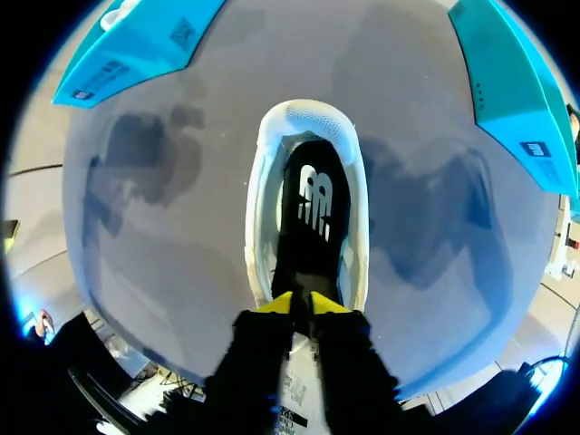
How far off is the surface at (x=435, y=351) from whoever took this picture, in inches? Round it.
10 in

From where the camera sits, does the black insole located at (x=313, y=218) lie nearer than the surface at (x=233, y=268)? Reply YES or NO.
YES

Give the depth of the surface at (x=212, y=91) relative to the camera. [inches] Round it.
7 in

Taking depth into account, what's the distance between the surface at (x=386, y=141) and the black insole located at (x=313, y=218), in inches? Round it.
5 in

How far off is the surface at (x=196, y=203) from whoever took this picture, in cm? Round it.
20 cm

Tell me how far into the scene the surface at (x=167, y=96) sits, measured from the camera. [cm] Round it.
17 cm

